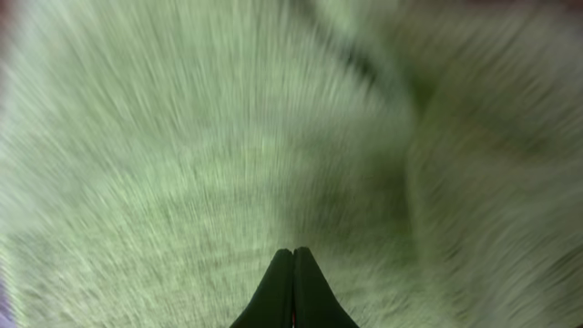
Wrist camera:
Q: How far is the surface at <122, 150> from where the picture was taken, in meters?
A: Close to 0.127 meters.
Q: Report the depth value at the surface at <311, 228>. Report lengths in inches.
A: Around 5.4 inches.
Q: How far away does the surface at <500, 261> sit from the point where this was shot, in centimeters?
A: Its depth is about 14.6 centimeters.
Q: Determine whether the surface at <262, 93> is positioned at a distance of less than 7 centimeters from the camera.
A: no
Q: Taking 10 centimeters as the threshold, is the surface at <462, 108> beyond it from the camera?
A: yes
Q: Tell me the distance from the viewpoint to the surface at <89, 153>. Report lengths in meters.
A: The camera is 0.125 meters from the surface at <89, 153>.
